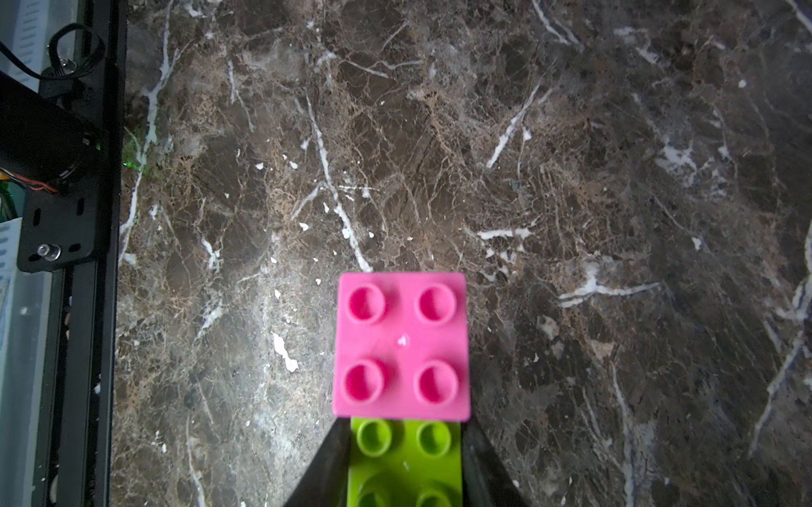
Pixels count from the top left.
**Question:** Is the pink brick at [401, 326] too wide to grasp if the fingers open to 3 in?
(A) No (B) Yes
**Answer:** A

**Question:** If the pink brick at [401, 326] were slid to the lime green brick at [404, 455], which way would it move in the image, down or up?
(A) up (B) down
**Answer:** B

